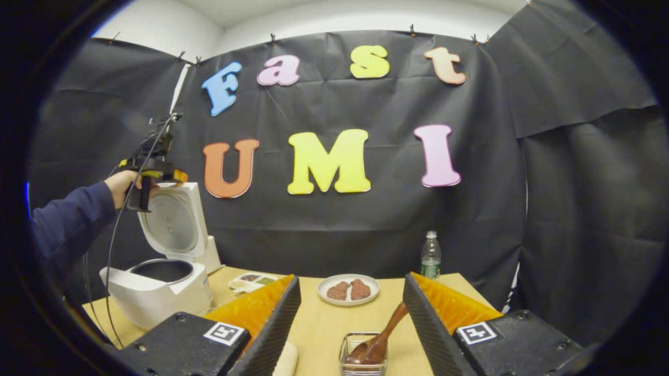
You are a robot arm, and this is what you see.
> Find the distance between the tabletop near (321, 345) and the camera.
Estimated at 353 mm.
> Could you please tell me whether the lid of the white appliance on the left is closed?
No, its lid is open.
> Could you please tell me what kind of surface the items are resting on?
A light wooden table
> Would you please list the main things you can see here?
Open white cooker, plate of food, bottle, wooden spoon, wire basket, colourful letters, gripper jaws, a person's arm
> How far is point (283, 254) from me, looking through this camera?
Roughly 867 mm.
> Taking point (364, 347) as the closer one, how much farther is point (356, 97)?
Roughly 642 mm.
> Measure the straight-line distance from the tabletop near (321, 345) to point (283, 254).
Straight line: 551 mm.
